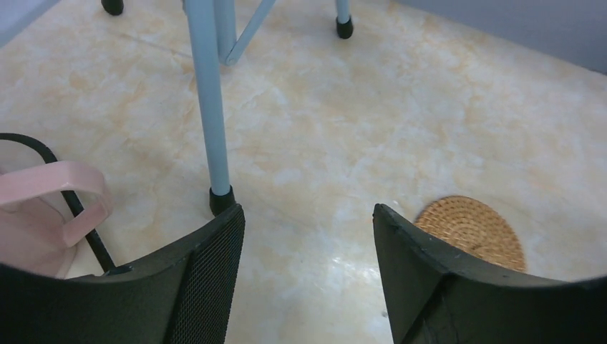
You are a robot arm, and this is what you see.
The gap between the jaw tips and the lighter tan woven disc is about 7 in.
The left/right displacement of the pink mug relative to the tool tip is 6 in to the left.
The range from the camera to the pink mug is 7 in.
